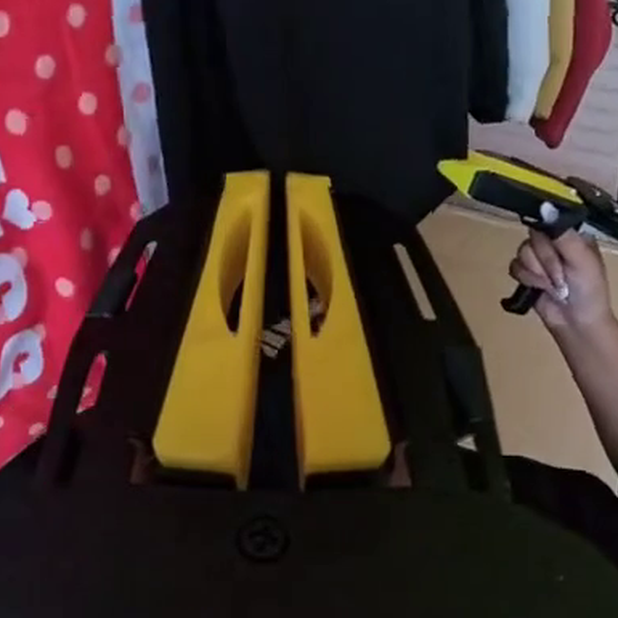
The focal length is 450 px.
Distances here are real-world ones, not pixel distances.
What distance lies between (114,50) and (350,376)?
13.9 centimetres

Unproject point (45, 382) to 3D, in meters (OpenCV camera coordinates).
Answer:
(-0.104, 0.035, 0.165)

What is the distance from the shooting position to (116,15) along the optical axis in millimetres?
128

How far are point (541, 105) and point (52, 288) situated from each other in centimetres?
74.3

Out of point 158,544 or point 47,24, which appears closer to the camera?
point 158,544

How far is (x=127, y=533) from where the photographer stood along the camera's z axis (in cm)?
5.4

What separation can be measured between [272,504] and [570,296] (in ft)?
1.240

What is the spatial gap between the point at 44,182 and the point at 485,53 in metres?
0.663

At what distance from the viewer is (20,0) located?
0.099m

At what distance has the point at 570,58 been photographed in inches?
23.10

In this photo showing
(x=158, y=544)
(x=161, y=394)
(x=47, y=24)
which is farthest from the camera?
(x=47, y=24)

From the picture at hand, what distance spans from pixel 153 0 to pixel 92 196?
2.97 inches

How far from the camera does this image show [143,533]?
2.14 inches

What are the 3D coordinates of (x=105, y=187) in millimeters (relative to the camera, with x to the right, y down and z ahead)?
(-77, -43, 154)

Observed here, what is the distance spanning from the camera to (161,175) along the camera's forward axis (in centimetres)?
17.5

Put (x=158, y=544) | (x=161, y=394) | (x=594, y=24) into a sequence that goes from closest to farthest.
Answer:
(x=158, y=544), (x=161, y=394), (x=594, y=24)

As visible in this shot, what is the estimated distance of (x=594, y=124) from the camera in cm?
223.7

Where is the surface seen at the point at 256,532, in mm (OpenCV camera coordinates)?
(-6, 30, 58)

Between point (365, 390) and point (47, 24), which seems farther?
point (47, 24)

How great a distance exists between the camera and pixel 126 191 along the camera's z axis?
163 mm

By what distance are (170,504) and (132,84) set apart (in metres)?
0.149

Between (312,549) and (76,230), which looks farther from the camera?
(76,230)

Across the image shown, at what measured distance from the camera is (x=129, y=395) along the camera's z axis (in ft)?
0.241
